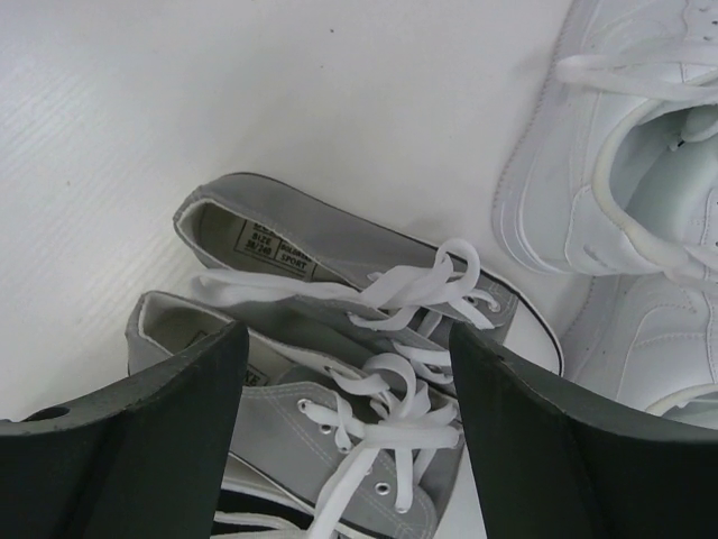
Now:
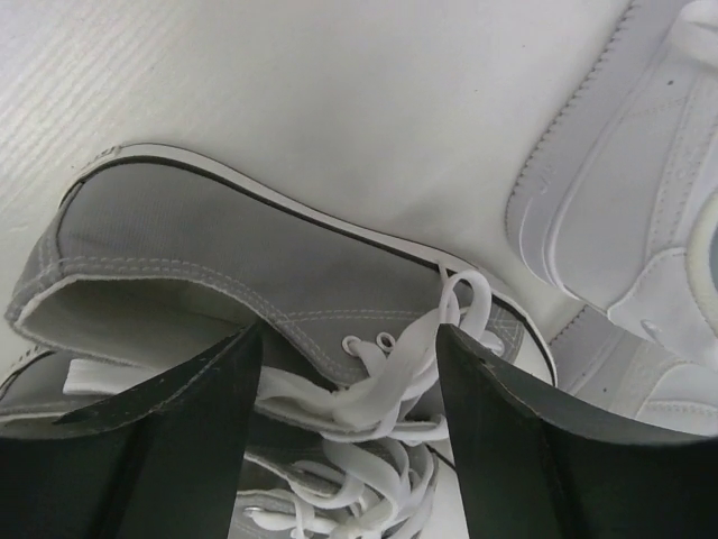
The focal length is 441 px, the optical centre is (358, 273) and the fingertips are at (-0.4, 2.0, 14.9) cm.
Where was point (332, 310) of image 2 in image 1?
[360, 262]
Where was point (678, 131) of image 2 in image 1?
[575, 125]
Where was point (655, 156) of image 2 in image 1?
[566, 143]
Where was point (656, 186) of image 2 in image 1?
[568, 158]
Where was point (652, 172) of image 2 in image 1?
[564, 152]
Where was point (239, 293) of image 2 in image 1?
[296, 243]
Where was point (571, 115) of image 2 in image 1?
[522, 147]
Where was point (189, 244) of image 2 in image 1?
[268, 209]
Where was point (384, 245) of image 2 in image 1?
[397, 232]
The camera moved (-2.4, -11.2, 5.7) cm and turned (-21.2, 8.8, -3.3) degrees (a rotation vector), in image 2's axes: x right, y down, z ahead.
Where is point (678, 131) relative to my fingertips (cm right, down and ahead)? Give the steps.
In image 1: (575, 125)
Lens distortion: small
Corrected for the turn = (575, 125) rotated by (21.2, -8.8, 3.3) degrees = (546, -59)
Parallax in y = -59 − 131 = -190 px
Pixels from centre = -59 − 273 = -332 px
Depth = (focal length × move down − pixels from centre × move ahead) / parallax = (441 × (-11.2) − (-332) × 5.7) / (-190) = (-4939.2 − (-1892.4)) / (-190) = -3046.8 / (-190) = 16.0 cm
Right of the camera = (x − centre x) × depth / focal length = (678 − 358) × 16.0 / 441 = 11.6 cm
Down from the camera = (y − centre y) × depth / focal length = (131 − 273) × 16.0 / 441 = -5.2 cm
From the fingertips = (right, down, depth) − fingertips = (11.6, -5.2, 16.0) − (-0.4, 2.0, 14.9) = (12.0, -7.2, 1.1) cm
If I closed now, would that point be between the fingertips? no
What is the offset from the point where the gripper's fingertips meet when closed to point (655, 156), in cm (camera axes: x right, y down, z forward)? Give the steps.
In image 1: (566, 143)
Lens distortion: small
Corrected for the turn = (566, 143) rotated by (21.2, -8.8, 3.3) degrees = (532, -36)
Parallax in y = -36 − 156 = -192 px
Pixels from centre = -36 − 273 = -309 px
Depth = (focal length × move down − pixels from centre × move ahead) / parallax = (441 × (-11.2) − (-309) × 5.7) / (-192) = (-4939.2 − (-1761.3)) / (-192) = -3177.9 / (-192) = 16.6 cm
Right of the camera = (x − centre x) × depth / focal length = (655 − 358) × 16.6 / 441 = 11.2 cm
Down from the camera = (y − centre y) × depth / focal length = (156 − 273) × 16.6 / 441 = -4.4 cm
From the fingertips = (right, down, depth) − fingertips = (11.2, -4.4, 16.6) − (-0.4, 2.0, 14.9) = (11.6, -6.4, 1.7) cm
If I closed now, would that point be between the fingertips? no
